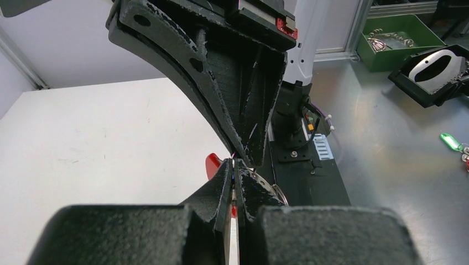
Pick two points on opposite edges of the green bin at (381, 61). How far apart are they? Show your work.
Real span ~ 21.1 cm
Edge pixels: (359, 55), (423, 23)
Span in pixels = sqrt((423 - 359)**2 + (55 - 23)**2) = 72 px
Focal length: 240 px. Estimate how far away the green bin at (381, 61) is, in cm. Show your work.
Depth = focal length * real span / span in pixels = 240 * 21.1 / 72 = 70.3 cm
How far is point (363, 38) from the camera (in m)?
0.695
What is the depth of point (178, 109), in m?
0.635
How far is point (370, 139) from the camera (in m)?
0.529
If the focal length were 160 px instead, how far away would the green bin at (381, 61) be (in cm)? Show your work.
Depth = focal length * real span / span in pixels = 160 * 21.1 / 72 = 46.9 cm
